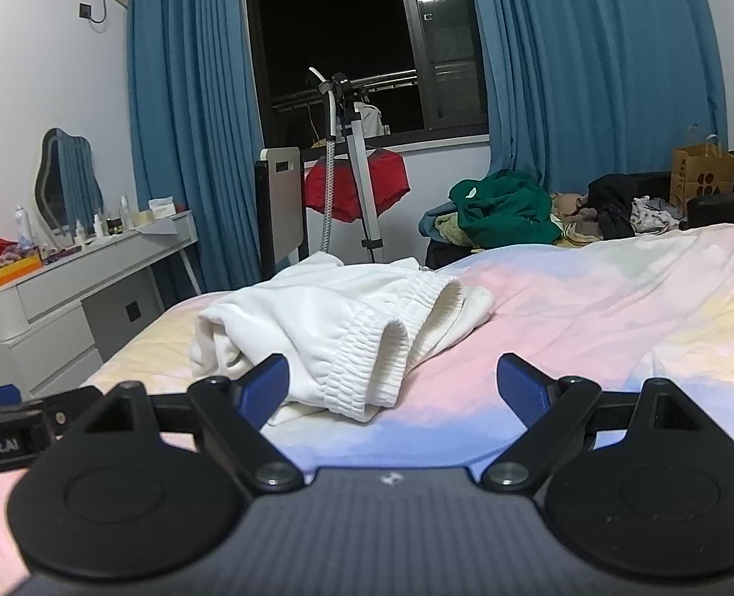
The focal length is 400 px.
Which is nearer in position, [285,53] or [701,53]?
[701,53]

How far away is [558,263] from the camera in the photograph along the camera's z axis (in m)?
0.580

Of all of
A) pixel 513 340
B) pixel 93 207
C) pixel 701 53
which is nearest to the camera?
pixel 513 340

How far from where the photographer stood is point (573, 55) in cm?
125.6

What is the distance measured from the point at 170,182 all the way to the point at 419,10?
1.597 meters

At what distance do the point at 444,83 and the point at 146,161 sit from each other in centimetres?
168.3

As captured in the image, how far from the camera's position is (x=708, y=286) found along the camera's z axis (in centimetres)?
41.9

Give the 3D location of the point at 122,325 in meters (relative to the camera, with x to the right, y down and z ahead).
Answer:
(-1.339, 0.172, 1.868)

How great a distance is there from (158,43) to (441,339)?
227.1cm

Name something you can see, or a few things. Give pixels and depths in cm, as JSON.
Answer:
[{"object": "paper bag", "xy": [704, 175], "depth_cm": 106.9}]

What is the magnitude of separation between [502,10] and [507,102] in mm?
419

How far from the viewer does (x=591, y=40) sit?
1207 millimetres

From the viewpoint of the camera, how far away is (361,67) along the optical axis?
1834 millimetres

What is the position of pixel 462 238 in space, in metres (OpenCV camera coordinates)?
(0.353, -0.219, 1.417)

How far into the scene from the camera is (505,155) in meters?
1.469

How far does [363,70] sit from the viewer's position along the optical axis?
6.045 feet

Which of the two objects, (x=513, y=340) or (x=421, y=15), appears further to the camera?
(x=421, y=15)

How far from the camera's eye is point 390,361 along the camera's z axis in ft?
1.243
